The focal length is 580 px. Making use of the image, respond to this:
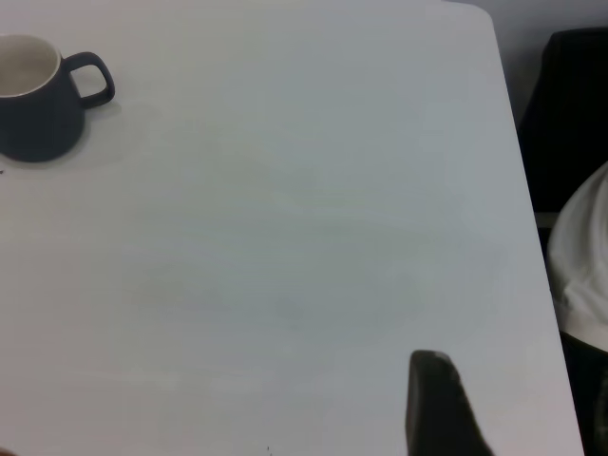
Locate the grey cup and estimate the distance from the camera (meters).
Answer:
[32,108], 0.498 meters

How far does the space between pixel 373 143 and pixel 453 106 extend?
11.0 centimetres

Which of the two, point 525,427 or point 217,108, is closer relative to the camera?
point 525,427

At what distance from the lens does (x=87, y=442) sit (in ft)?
1.413

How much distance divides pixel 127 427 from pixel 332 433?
15.5cm

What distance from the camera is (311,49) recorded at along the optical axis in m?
0.668

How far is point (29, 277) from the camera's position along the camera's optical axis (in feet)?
1.621

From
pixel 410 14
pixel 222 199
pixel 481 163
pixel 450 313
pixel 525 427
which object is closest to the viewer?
pixel 525 427

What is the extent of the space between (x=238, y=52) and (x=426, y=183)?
0.259 meters

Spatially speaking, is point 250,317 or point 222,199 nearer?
point 250,317

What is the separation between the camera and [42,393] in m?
0.446

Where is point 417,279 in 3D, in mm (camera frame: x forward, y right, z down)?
(526, 108, 43)

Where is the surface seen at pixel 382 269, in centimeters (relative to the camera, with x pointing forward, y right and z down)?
(52.8, 7.6, 3.3)

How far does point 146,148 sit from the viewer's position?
575 mm

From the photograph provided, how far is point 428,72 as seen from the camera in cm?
66.6

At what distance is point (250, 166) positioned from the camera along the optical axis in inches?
22.61

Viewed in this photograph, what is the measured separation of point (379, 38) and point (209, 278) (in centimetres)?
36.9

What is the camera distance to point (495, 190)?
0.586 meters
